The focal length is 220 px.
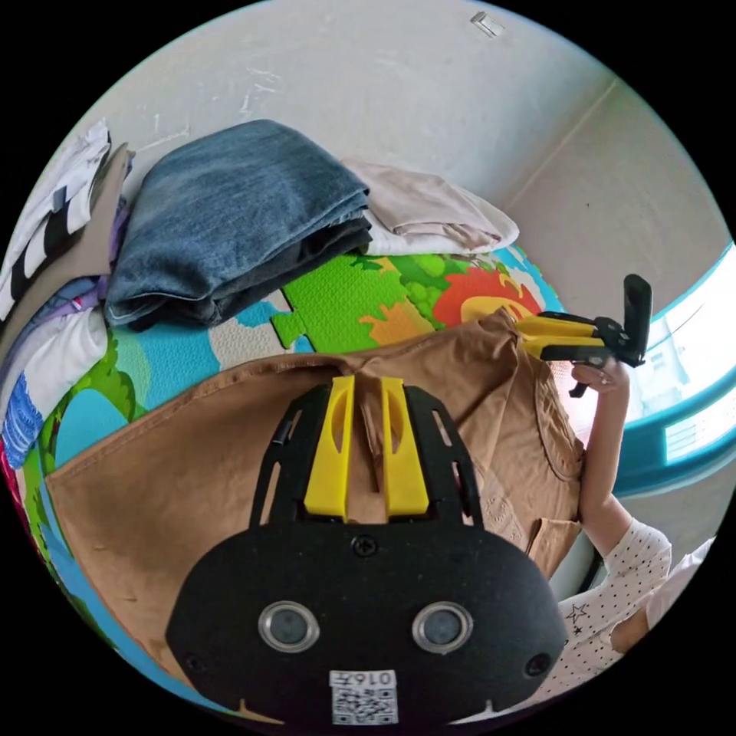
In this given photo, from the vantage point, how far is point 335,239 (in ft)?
0.903

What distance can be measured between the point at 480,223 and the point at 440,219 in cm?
14.1

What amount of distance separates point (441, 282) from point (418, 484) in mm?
395

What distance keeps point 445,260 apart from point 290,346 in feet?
1.238

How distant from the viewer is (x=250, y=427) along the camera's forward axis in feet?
0.667

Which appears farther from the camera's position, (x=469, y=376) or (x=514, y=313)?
(x=514, y=313)

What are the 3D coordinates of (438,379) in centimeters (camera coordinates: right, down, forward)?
(9.5, 0.5, 28.9)

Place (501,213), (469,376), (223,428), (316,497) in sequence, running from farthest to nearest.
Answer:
(501,213) → (469,376) → (223,428) → (316,497)

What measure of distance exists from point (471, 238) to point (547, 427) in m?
0.410

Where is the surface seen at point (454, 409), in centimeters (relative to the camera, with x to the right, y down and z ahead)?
(11.5, 4.6, 28.0)

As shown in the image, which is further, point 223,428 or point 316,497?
point 223,428

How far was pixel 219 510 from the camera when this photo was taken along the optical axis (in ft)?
0.530

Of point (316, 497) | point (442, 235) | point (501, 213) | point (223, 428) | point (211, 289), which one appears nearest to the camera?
point (316, 497)

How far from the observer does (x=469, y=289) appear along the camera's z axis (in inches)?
15.61

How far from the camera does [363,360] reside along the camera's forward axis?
260 millimetres

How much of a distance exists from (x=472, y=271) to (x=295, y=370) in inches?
17.37

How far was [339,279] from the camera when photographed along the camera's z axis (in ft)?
1.015

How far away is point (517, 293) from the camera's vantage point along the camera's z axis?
1.503ft

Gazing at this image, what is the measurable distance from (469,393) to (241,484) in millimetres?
309

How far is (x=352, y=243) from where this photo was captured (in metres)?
0.292

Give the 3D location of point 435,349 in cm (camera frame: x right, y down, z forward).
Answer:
(9.4, -3.8, 30.0)

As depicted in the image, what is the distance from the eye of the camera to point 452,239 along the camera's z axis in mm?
387
